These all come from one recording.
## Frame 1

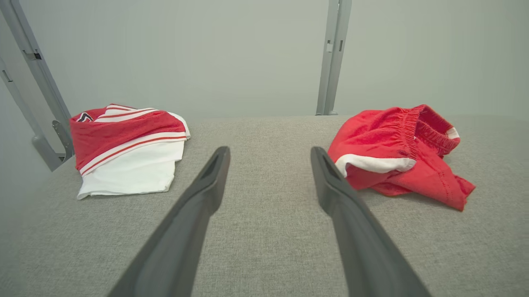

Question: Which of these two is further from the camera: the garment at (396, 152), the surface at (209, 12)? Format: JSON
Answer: {"result": "surface at (209, 12)"}

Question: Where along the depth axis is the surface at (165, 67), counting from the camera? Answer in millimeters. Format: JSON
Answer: {"result_mm": 608}

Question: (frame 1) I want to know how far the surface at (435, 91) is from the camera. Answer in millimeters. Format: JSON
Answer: {"result_mm": 708}

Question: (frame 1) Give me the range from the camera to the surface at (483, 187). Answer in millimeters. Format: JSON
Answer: {"result_mm": 249}

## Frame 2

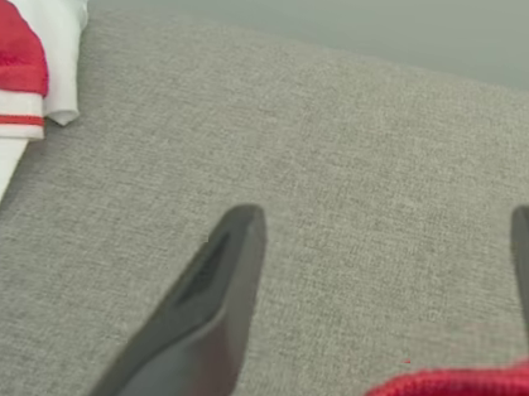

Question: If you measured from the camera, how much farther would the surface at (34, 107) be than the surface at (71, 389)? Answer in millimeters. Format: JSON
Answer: {"result_mm": 57}

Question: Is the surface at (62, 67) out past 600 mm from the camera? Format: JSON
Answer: {"result": false}

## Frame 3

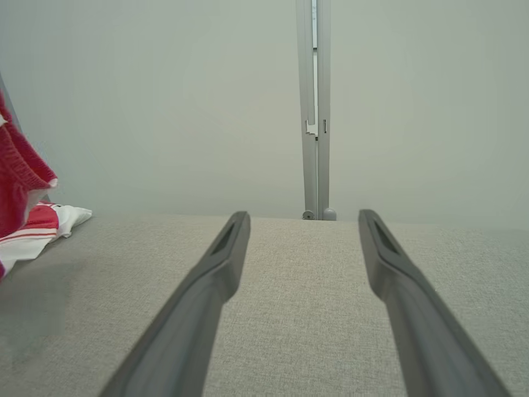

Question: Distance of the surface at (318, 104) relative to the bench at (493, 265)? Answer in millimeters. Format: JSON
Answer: {"result_mm": 484}

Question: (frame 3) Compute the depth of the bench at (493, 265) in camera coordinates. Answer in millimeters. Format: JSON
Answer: {"result_mm": 312}

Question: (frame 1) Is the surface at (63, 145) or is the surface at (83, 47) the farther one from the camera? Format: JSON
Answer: {"result": "surface at (63, 145)"}

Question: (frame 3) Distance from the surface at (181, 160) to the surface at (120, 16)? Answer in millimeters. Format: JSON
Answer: {"result_mm": 387}

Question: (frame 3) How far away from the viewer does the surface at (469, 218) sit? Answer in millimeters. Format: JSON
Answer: {"result_mm": 606}

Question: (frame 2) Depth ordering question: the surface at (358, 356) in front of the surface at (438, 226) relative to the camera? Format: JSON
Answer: {"result": true}

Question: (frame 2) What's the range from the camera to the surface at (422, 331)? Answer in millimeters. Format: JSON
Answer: {"result_mm": 183}

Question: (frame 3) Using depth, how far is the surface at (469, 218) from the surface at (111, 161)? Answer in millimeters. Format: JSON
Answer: {"result_mm": 996}

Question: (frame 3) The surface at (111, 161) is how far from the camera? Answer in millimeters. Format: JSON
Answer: {"result_mm": 857}

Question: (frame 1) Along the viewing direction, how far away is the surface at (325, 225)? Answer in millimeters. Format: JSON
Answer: {"result_mm": 209}

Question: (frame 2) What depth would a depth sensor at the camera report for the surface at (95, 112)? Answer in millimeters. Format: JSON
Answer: {"result_mm": 256}

